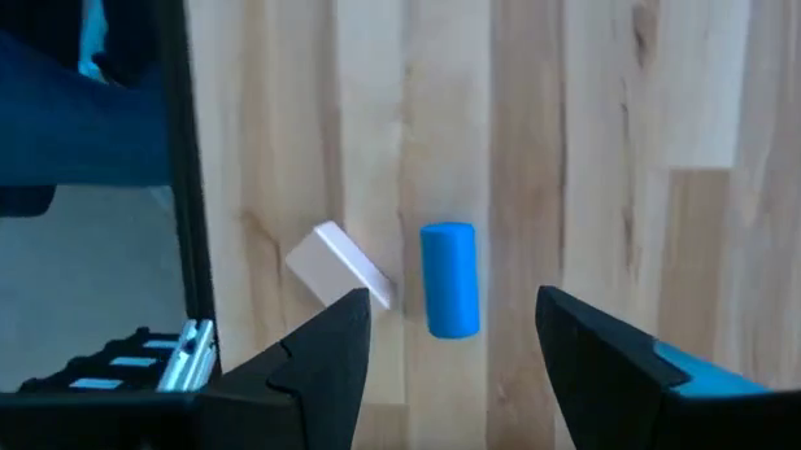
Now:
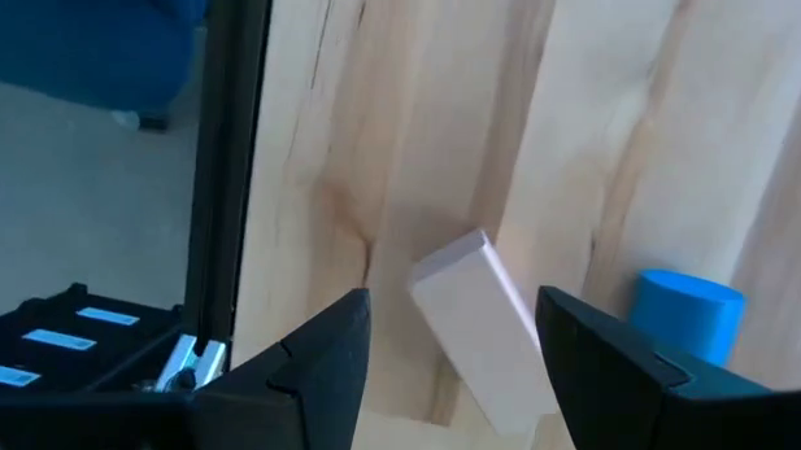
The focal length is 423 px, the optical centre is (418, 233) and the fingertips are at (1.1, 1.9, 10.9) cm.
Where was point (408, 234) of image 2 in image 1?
[295, 233]
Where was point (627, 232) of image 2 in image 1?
[417, 206]
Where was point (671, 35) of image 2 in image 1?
[408, 89]
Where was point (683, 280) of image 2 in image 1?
[441, 226]
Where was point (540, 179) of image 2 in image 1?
[361, 184]
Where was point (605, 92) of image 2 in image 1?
[381, 127]
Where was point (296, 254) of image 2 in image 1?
[240, 266]
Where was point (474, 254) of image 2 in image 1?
[312, 233]
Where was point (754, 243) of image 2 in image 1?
[492, 197]
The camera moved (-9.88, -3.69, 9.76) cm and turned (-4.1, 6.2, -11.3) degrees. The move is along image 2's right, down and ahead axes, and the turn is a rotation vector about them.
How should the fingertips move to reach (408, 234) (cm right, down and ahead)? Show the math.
Match in image 1: (295, 233)
Lens distortion: small
With the camera's turn undone = (295, 233) rotated by (4.1, -6.2, 11.3) degrees = (249, 172)
Parallax in x = 249 - 408 = -159 px
Pixels from centre = 249 - 418 = -169 px
Depth = (focal length * move right - pixels from centre * move ahead) / parallax = (423 * (-9.88) - (-169) * 9.76) / (-159) = (-4179.24 - (-1649.44)) / (-159) = -2529.8 / (-159) = 15.9 cm
Right of the camera = (x - centre x) * depth / focal length = (408 - 418) * 15.9 / 423 = -0.4 cm
Down from the camera = (y - centre y) * depth / focal length = (234 - 233) * 15.9 / 423 = 0.0 cm
From the fingertips = (right, down, depth) - fingertips = (-0.4, 0.0, 15.9) - (1.1, 1.9, 10.9) = (-1.5, -1.9, 5.0) cm
Between the fingers? no
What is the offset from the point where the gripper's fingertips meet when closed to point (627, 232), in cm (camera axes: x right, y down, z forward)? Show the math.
Match in image 1: (417, 206)
Lens distortion: small
With the camera's turn undone = (417, 206) rotated by (4.1, -6.2, 11.3) degrees = (380, 171)
Parallax in x = 380 - 627 = -247 px
Pixels from centre = 380 - 418 = -38 px
Depth = (focal length * move right - pixels from centre * move ahead) / parallax = (423 * (-9.88) - (-38) * 9.76) / (-247) = (-4179.24 - (-370.88)) / (-247) = -3808.36 / (-247) = 15.4 cm
Right of the camera = (x - centre x) * depth / focal length = (627 - 418) * 15.4 / 423 = 7.6 cm
Down from the camera = (y - centre y) * depth / focal length = (232 - 233) * 15.4 / 423 = 0.0 cm
From the fingertips = (right, down, depth) - fingertips = (7.6, 0.0, 15.4) - (1.1, 1.9, 10.9) = (6.5, -1.9, 4.5) cm
Between the fingers? no
